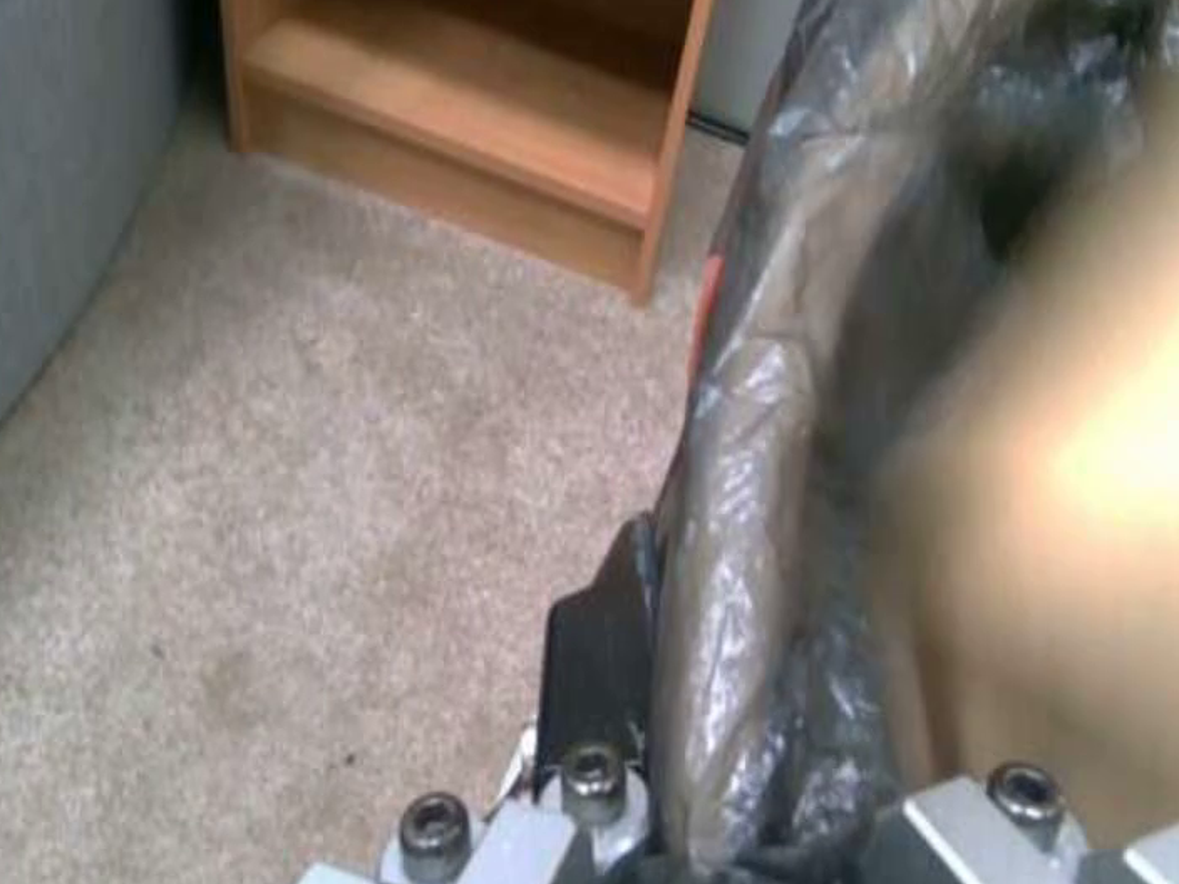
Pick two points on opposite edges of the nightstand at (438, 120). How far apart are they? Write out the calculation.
Physical span ≈ 39.8 cm
Edge pixels: (230, 120), (685, 120)
Span in pixels = 685 − 230 = 455 px
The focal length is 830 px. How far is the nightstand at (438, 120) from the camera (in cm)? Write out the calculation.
Depth = focal length × physical span ÷ span in pixels = 830 × 39.8 ÷ 455 = 72.6 cm
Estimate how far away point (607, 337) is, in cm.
69.9
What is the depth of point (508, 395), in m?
0.633
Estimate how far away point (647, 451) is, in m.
0.632
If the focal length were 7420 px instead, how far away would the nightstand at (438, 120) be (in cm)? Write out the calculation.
Depth = focal length × physical span ÷ span in pixels = 7420 × 39.8 ÷ 455 = 649.0 cm
